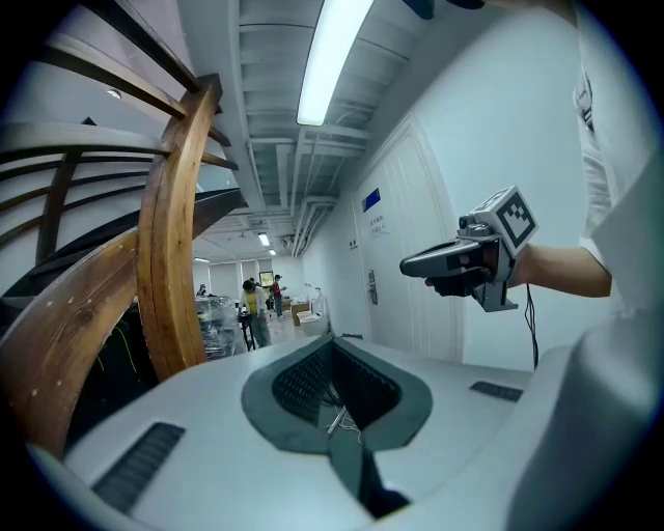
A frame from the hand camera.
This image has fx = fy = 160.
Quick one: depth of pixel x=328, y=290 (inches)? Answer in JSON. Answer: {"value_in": 134.5}
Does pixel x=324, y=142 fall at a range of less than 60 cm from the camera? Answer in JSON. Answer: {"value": false}
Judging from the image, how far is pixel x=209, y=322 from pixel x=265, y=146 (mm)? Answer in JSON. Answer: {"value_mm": 1774}
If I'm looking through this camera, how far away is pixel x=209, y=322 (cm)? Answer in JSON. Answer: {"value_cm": 80.1}
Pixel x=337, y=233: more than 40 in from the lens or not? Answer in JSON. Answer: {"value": true}
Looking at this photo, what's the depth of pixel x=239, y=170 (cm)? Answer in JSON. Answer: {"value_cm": 139.9}
